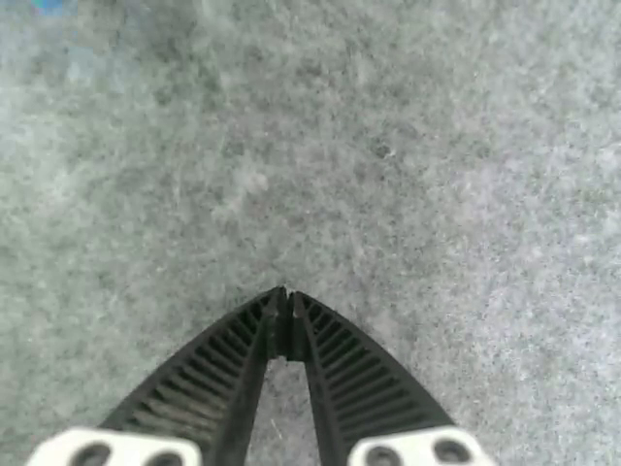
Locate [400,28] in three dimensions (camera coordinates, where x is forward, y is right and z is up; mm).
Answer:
(139, 25, 65)

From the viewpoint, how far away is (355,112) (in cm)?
13.5

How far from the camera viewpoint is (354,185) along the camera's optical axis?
135mm

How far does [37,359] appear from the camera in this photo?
0.114 m

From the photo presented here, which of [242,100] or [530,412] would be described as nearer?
[242,100]

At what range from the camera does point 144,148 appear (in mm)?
120

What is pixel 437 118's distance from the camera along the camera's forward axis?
0.142m

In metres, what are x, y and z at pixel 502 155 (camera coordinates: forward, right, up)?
(0.148, 0.061, 0.026)

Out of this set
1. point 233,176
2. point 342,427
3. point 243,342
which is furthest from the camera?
point 233,176

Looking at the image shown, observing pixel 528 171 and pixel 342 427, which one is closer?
pixel 342 427

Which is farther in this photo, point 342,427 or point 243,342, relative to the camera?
point 243,342

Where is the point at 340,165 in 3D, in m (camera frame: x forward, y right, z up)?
(0.134, 0.006, 0.021)

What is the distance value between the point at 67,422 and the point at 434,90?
0.143 meters

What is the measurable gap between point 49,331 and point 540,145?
16.2 centimetres

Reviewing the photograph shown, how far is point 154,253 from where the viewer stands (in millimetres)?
121

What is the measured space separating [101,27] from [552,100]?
5.69 inches

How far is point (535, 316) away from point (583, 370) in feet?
0.093

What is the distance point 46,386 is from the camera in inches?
4.50

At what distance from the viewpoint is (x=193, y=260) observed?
0.404 feet

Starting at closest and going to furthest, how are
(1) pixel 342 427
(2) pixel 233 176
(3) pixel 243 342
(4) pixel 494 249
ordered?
(1) pixel 342 427 → (3) pixel 243 342 → (2) pixel 233 176 → (4) pixel 494 249

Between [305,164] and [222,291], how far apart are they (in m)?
0.044

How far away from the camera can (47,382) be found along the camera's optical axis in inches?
4.50

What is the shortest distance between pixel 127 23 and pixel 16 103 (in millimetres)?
36
